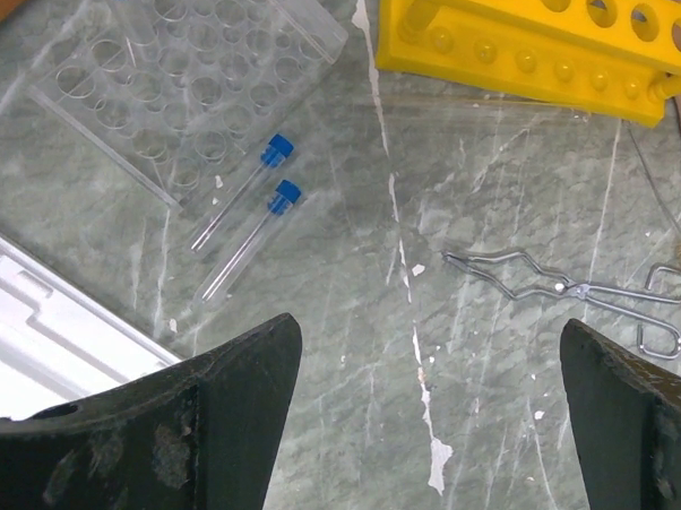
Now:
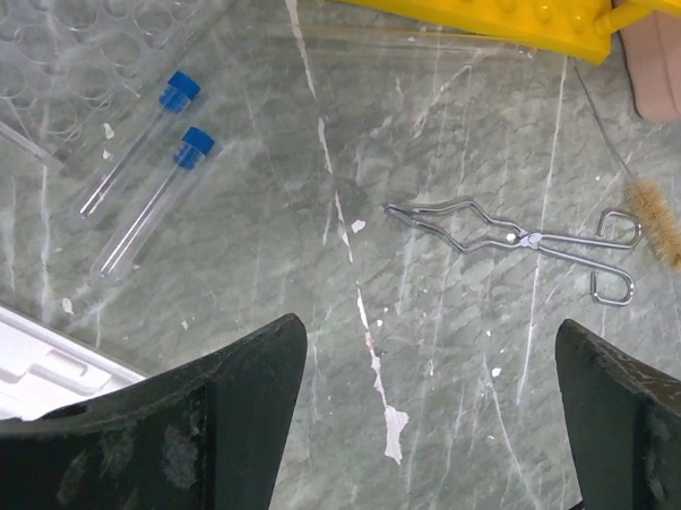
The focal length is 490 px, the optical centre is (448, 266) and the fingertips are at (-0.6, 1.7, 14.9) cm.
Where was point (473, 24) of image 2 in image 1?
[532, 92]
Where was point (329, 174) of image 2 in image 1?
[396, 223]
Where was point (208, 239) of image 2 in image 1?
[289, 275]
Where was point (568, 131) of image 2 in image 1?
[620, 189]
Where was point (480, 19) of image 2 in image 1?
[539, 88]
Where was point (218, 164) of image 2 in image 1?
[303, 211]
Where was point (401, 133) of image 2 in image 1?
[461, 188]
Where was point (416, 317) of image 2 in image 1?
[466, 356]
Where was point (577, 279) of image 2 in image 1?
[623, 331]
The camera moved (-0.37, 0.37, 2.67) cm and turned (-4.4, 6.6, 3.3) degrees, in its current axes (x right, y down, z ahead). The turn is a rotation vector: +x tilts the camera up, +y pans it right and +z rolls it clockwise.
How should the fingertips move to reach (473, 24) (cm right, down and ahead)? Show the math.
Match in image 1: (532, 92)
Lens distortion: small
Corrected for the turn = (532, 92) rotated by (4.4, -6.6, -3.3) degrees = (465, 48)
Shift in y = 48 - 24 = 24 px
Pixels from centre = 48 - 266 = -218 px
Depth = (focal length * move down - pixels from centre * move ahead) / shift = (490 * 0.37 - (-218) * 2.67) / 24 = (181.3 - (-582.06)) / 24 = 763.36 / 24 = 31.8 cm
Right of the camera ~ 1.6 cm
Down from the camera ~ -15.9 cm
Offset = (right, down, depth) - fingertips = (1.6, -15.9, 31.8) - (-0.6, 1.7, 14.9) = (2.2, -17.6, 16.9) cm
Between the fingers? no
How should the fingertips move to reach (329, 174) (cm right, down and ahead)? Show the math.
Match in image 1: (396, 223)
Lens distortion: small
Corrected for the turn = (396, 223) rotated by (4.4, -6.6, -3.3) degrees = (334, 188)
Shift in y = 188 - 174 = 14 px
Pixels from centre = 188 - 266 = -78 px
Depth = (focal length * move down - pixels from centre * move ahead) / shift = (490 * 0.37 - (-78) * 2.67) / 14 = (181.3 - (-208.26)) / 14 = 389.56 / 14 = 27.8 cm
Right of the camera = (x - centre x) * depth / focal length = (329 - 448) * 27.8 / 490 = -6.8 cm
Down from the camera = (y - centre y) * depth / focal length = (174 - 266) * 27.8 / 490 = -5.2 cm
Offset = (right, down, depth) - fingertips = (-6.8, -5.2, 27.8) - (-0.6, 1.7, 14.9) = (-6.2, -6.9, 12.9) cm
Between the fingers? no
